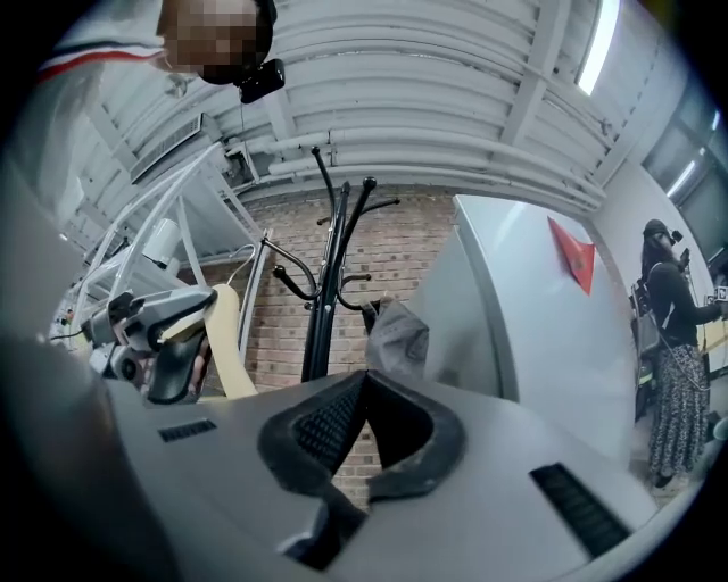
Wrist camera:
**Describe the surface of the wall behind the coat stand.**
The wall has a brick pattern in brownish tones.

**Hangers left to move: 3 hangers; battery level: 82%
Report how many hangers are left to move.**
There are 3 hangers left to move.

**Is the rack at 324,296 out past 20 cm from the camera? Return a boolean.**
True

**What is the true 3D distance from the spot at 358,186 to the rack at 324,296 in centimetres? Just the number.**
125.8

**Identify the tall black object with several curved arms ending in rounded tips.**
It is a coat stand.

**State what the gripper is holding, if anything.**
Nothing visible

